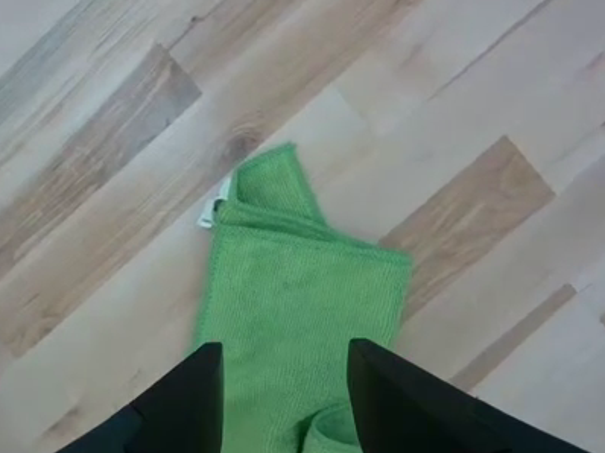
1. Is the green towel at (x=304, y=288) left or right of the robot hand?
Right
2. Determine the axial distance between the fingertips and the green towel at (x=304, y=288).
16.0 centimetres
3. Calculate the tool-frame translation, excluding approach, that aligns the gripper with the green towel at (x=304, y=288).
2.7 centimetres to the right / 4.4 centimetres down
